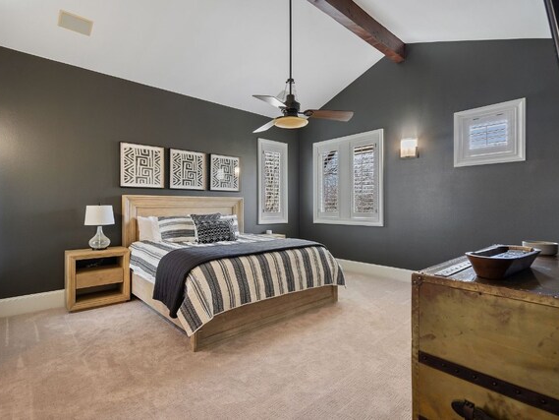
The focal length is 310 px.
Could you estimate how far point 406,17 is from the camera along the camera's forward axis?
3753mm

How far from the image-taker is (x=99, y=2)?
2.97 m

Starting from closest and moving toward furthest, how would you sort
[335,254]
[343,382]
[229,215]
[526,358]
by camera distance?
[526,358] → [343,382] → [229,215] → [335,254]

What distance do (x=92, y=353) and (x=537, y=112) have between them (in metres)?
5.01

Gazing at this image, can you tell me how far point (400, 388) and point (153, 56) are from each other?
14.0ft

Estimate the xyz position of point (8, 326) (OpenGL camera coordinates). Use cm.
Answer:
(-264, -113, -291)

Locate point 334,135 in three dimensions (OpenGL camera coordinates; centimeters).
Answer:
(98, 134, -560)

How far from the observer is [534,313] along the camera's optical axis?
983mm

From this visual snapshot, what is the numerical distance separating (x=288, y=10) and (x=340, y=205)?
10.3 feet

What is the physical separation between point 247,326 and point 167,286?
81 cm

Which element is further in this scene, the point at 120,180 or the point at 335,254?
the point at 335,254

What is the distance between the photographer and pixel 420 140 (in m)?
4.51

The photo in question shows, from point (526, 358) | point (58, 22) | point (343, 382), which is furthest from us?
point (58, 22)

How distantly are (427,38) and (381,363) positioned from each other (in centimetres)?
411

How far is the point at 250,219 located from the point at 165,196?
162 cm

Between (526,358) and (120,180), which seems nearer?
(526,358)

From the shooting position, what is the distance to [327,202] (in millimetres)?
5765

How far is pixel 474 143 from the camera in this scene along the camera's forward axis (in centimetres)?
402

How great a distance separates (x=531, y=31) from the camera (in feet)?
11.1

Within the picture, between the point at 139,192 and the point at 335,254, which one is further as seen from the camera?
the point at 335,254

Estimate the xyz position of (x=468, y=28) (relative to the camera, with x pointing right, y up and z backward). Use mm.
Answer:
(2178, 2105, -3657)

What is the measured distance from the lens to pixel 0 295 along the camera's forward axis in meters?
3.19

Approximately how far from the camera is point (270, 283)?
297 cm
